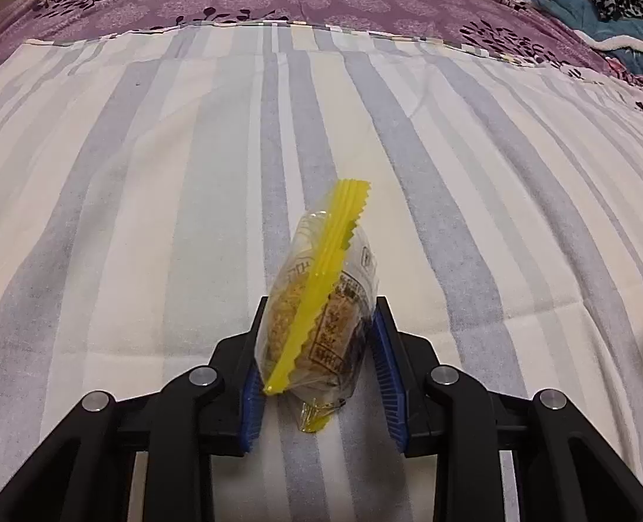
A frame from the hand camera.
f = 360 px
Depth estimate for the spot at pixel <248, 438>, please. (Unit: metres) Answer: 0.071 m
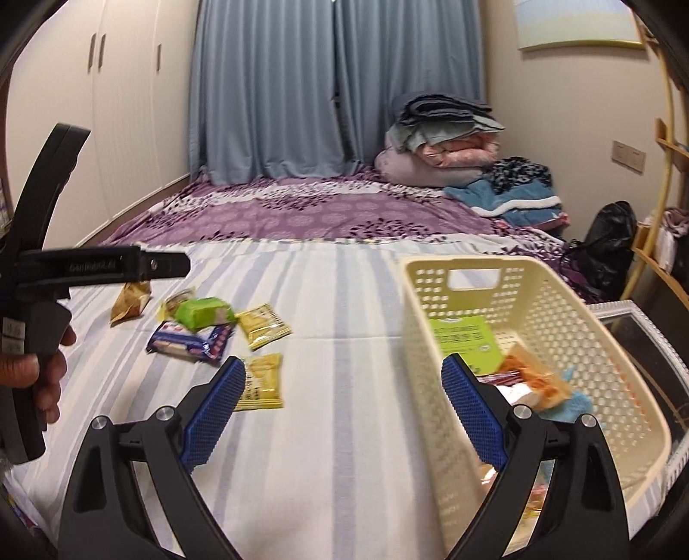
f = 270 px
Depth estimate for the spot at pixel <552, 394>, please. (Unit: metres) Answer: 0.135 m
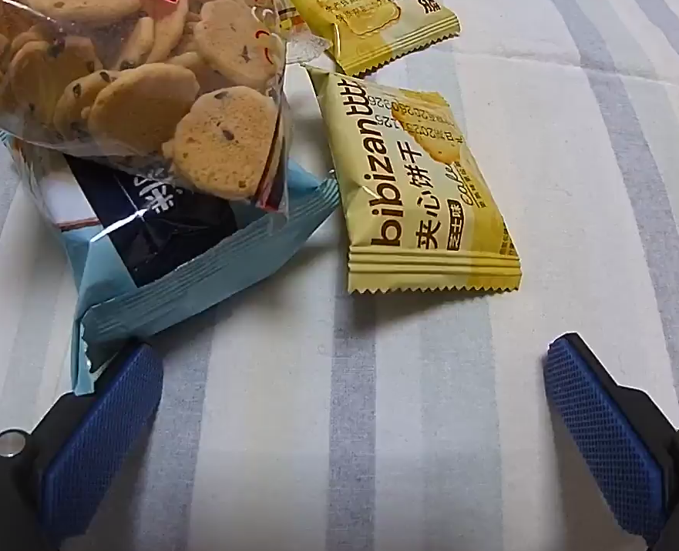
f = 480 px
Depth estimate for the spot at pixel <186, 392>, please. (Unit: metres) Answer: 0.109 m
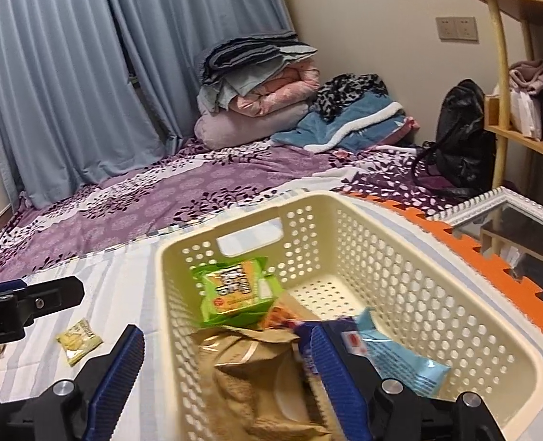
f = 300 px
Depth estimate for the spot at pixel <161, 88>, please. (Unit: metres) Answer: 1.379 m
